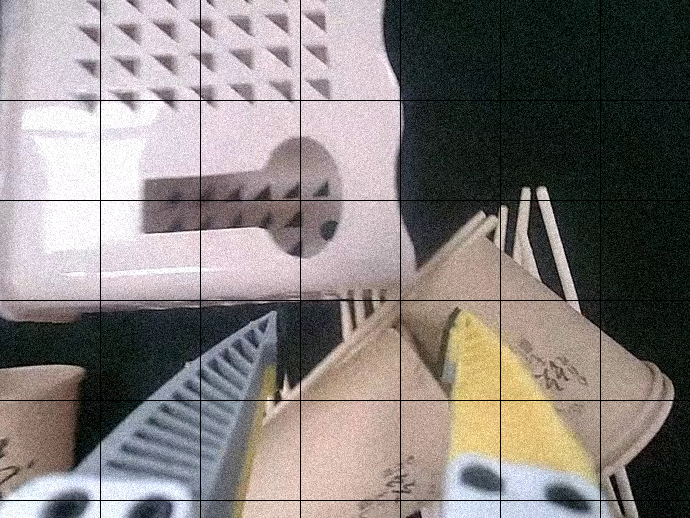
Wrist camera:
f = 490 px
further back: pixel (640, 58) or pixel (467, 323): pixel (640, 58)
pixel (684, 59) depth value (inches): 10.8
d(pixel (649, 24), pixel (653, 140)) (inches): 2.8
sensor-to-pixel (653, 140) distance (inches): 10.4
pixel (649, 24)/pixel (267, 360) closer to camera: pixel (267, 360)
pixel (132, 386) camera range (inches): 9.6
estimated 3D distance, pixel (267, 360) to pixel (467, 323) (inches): 2.0
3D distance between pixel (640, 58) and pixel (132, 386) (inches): 12.8
